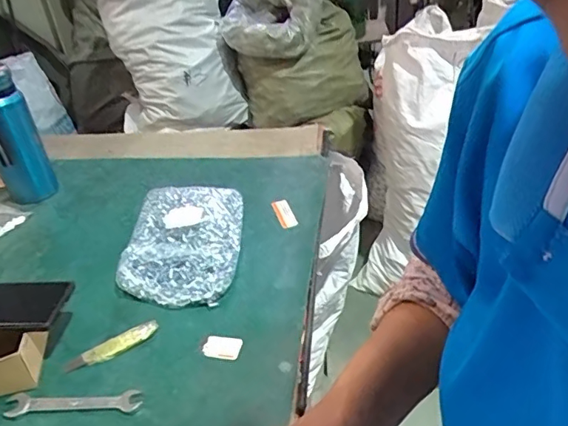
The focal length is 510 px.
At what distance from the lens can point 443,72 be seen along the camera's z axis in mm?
1080

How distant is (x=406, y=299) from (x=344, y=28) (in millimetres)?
1072

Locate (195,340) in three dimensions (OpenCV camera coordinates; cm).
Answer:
(-10.4, 15.1, 59.7)

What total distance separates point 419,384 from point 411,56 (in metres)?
0.873

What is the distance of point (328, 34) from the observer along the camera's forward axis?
4.299ft

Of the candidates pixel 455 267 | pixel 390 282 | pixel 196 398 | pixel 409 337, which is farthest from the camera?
pixel 390 282

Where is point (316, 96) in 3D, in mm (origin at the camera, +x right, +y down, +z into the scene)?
(95, -345, 1496)

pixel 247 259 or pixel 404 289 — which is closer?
pixel 404 289

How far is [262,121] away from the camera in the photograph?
156.9 centimetres

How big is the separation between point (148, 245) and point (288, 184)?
0.863 feet

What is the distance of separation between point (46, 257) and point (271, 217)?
338mm

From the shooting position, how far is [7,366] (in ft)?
1.656

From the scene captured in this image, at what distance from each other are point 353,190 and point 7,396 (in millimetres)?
623

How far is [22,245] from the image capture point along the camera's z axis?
0.767 m

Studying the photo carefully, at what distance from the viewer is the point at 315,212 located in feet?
2.571

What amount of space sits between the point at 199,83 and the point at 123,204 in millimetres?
689

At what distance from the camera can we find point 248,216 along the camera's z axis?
31.44 inches

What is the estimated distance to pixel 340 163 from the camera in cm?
98.4

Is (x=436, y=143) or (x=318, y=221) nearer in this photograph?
(x=318, y=221)

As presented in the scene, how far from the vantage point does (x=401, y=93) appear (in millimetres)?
1173

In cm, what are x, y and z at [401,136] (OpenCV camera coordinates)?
(29.4, -19.2, 126.8)

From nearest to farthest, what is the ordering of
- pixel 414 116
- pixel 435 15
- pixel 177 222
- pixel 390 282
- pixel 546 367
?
pixel 546 367
pixel 177 222
pixel 414 116
pixel 435 15
pixel 390 282

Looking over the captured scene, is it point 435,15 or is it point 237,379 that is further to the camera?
point 435,15
